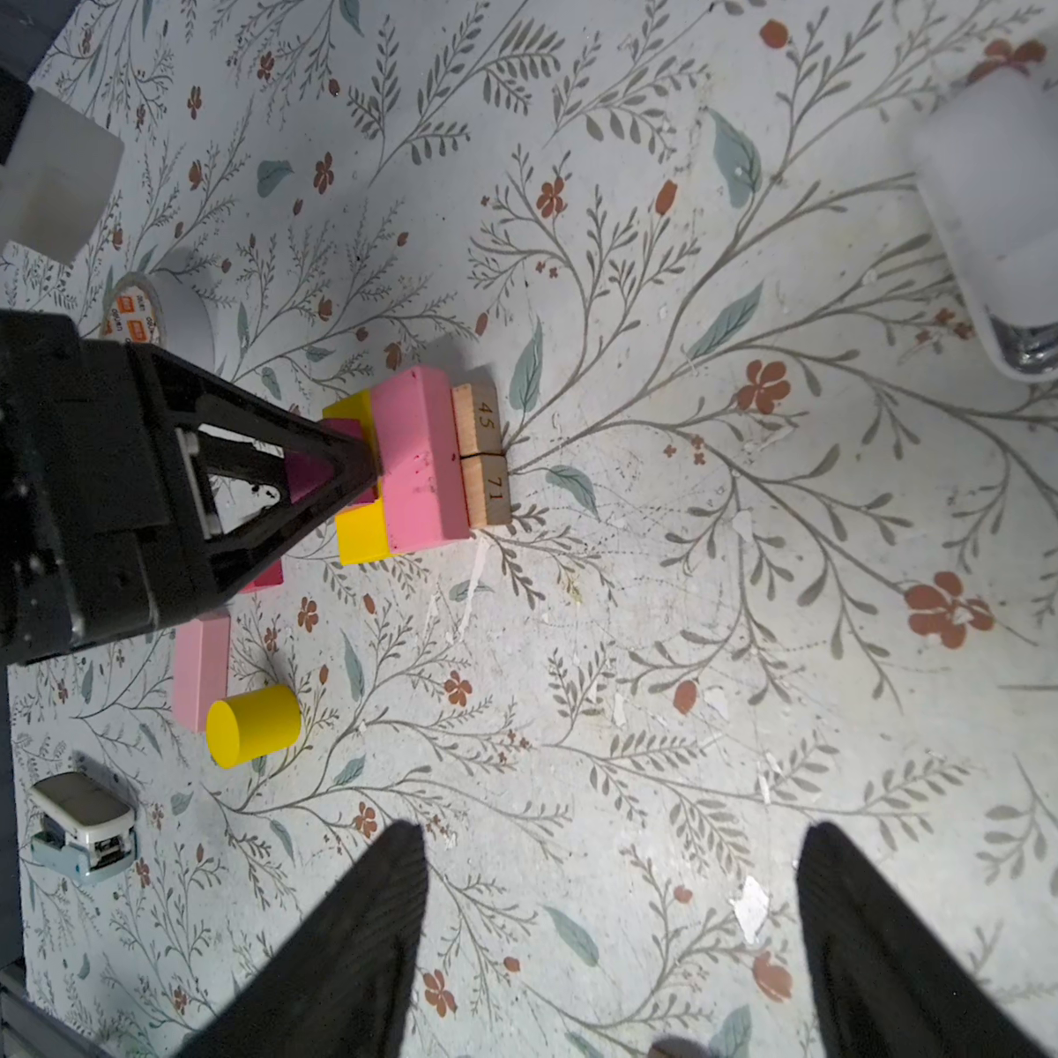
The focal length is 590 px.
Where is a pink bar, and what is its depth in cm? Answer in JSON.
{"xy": [423, 494], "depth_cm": 21.1}
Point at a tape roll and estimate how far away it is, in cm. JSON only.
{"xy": [159, 314], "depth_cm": 32.1}
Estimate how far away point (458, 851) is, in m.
0.245
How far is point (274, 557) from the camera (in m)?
0.170
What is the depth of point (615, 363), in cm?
20.4
